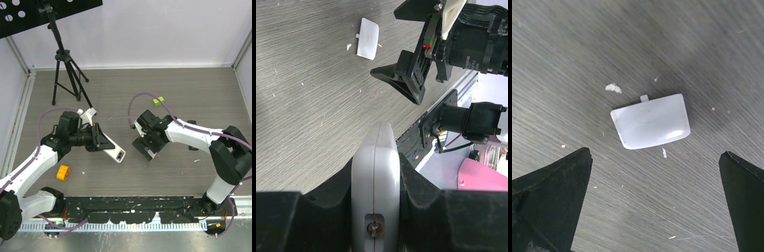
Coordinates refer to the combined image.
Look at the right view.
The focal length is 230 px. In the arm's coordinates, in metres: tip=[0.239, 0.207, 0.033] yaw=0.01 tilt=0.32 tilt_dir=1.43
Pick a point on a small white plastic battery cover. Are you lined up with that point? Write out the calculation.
Small white plastic battery cover: at (650, 122)
Where the gripper would land: (653, 139)
Error right in the image ≈ -0.002 m
Error up in the image ≈ 0.015 m
Image right, in the arm's axes = (cos(yaw), sin(yaw)) = (cos(0.01), sin(0.01)) = (1.000, 0.010)
Image up, in the arm's axes = (-sin(yaw), cos(yaw)) = (-0.010, 1.000)
Move = error right × image right + error up × image up = -0.002 × (1.000, 0.010) + 0.015 × (-0.010, 1.000) = (-0.002, 0.015) m
Goal = tip + move = (0.239, 0.207) + (-0.002, 0.015) = (0.237, 0.222) m
Distance to move = √((-0.002)² + 0.015²) = 0.015 m
Lined up (within 0.02 m)? 0.015 < 0.02, so yes
